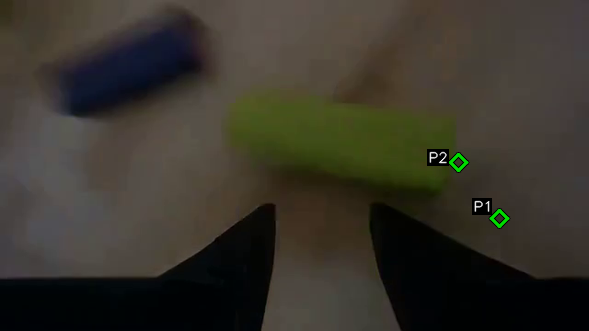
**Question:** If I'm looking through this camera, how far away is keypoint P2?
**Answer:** Depth: 4.2 inches.

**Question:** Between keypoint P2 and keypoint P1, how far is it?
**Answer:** 0.9 inches or so.

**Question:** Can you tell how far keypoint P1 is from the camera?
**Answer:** I'd estimate 4.1 inches.

